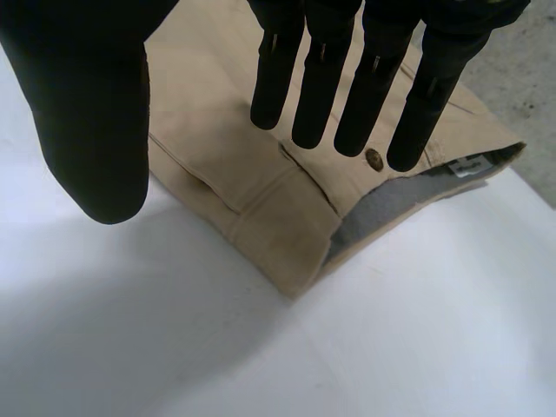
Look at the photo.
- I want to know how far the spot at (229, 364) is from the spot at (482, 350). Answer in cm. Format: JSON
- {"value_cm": 16.2}
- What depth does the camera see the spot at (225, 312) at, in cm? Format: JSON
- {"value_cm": 13.9}
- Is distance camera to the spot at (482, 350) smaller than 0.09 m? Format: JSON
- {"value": false}
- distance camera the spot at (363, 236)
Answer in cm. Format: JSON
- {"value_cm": 21.0}
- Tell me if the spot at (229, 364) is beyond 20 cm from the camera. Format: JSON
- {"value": false}
